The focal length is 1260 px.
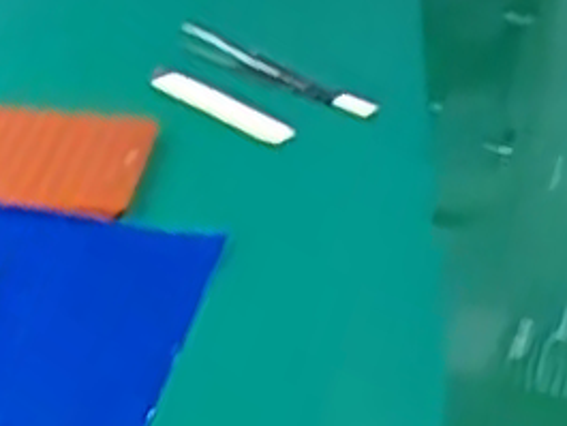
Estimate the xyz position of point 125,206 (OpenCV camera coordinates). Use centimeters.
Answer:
(-7.0, -0.3, 55.9)

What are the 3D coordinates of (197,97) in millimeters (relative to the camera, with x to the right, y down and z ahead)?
(-45, -60, 653)

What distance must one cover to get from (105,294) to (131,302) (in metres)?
0.011

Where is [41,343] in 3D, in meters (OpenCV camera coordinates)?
(-0.091, 0.049, 0.471)

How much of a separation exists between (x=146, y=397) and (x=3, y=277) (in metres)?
0.083

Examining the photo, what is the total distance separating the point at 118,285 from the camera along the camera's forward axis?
0.503m

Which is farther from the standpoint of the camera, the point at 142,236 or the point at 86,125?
the point at 86,125

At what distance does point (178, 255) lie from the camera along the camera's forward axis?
1.719 feet

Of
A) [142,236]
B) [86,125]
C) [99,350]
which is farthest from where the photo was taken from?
[86,125]

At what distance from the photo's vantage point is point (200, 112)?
2.090ft

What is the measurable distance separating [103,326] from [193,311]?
38 millimetres

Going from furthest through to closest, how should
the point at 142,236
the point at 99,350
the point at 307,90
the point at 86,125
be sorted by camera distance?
the point at 307,90 > the point at 86,125 > the point at 142,236 > the point at 99,350

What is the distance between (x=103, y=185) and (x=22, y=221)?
0.131 ft

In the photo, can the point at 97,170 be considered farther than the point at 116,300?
Yes

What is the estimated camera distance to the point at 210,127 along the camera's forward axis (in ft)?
2.065

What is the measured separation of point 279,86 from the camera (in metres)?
0.663

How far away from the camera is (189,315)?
0.499 meters

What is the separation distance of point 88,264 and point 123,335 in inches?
1.75

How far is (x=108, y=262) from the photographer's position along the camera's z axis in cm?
51.3

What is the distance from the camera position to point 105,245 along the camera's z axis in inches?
20.64

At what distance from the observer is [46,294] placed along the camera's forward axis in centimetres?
49.3

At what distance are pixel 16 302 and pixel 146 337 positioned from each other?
5.3 cm

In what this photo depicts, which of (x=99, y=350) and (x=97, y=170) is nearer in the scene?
(x=99, y=350)
